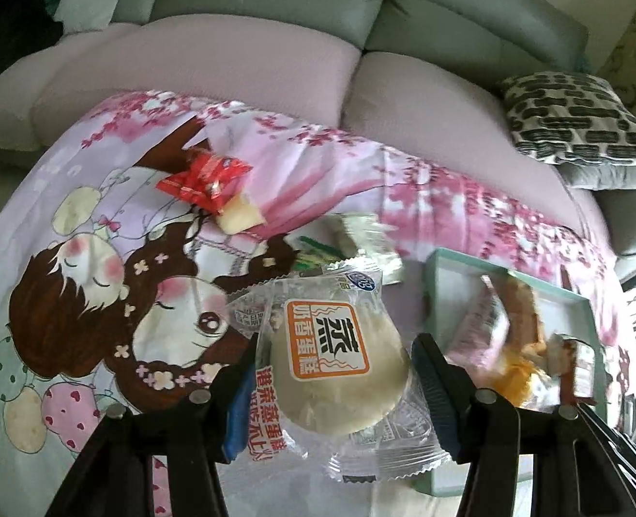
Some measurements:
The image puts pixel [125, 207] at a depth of 25.1 centimeters.
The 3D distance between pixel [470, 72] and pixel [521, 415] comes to 99.4 centimeters.
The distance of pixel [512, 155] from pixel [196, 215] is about 57.8 centimeters.
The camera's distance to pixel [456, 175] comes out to 40.9 centimeters.
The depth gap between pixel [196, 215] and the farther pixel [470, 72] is 43.6 centimeters.
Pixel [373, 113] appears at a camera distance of 47.5 centimeters.
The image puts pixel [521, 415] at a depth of 6.2 centimeters.
